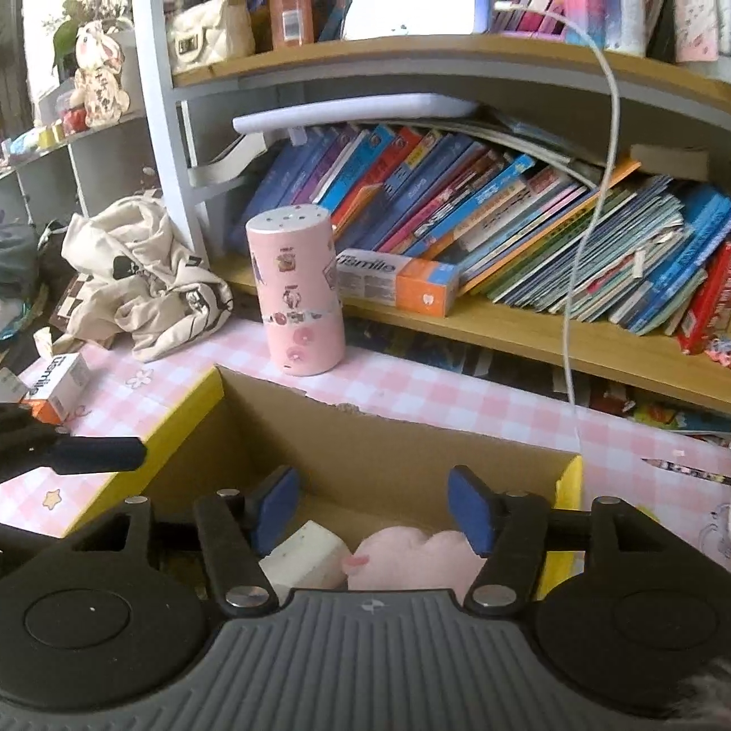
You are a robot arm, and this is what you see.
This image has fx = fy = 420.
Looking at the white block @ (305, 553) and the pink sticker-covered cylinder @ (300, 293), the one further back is the pink sticker-covered cylinder.
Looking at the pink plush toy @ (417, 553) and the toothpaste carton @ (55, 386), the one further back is the toothpaste carton.
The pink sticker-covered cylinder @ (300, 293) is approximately 81 millimeters in width.
